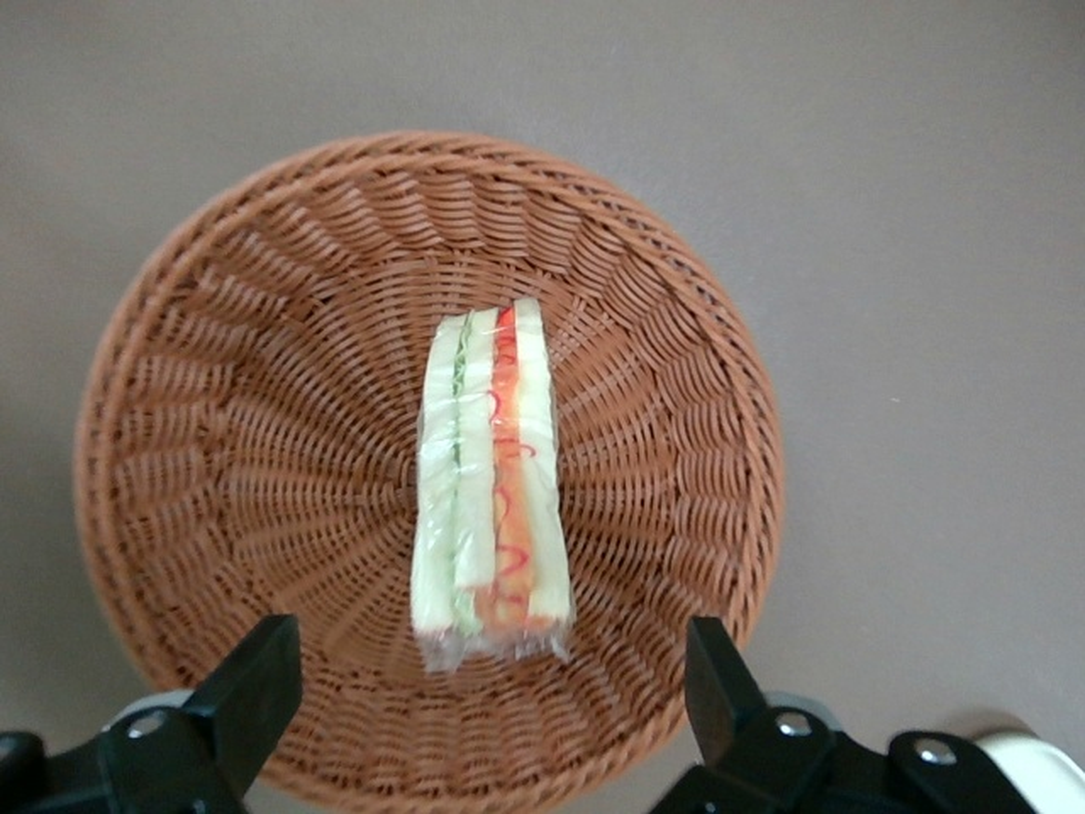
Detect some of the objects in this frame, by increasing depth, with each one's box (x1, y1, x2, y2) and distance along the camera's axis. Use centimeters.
- wrapped sandwich: [412, 298, 573, 670]; 19.9 cm
- brown wicker basket: [76, 132, 783, 812]; 31.0 cm
- white cylindrical object: [976, 733, 1085, 814]; 35.0 cm

